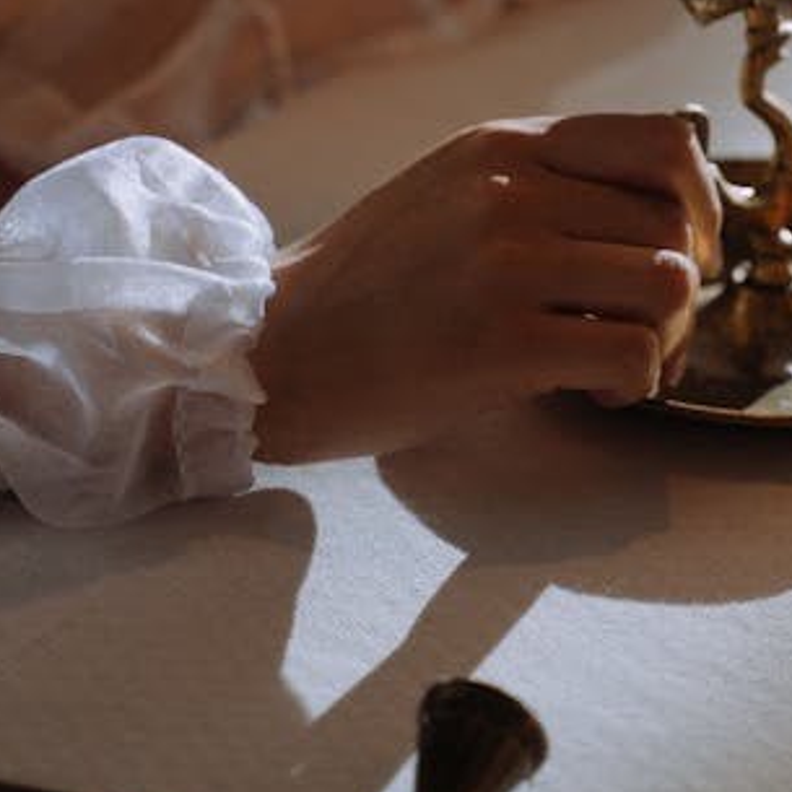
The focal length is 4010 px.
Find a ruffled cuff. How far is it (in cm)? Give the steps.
Position in the image: (107, 336)
Edge pixels: (50, 523), (170, 144)
Apparent span = sqrt((170 - 50)^2 + (523 - 144)^2) = 398 px
Physical span ≈ 8.8 cm
Depth = focal length * physical span / apparent span = 4010 * 8.8 / 398 = 88.7 cm
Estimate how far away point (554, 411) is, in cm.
91.1
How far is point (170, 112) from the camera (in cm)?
111.4
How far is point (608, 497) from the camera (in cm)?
88.2
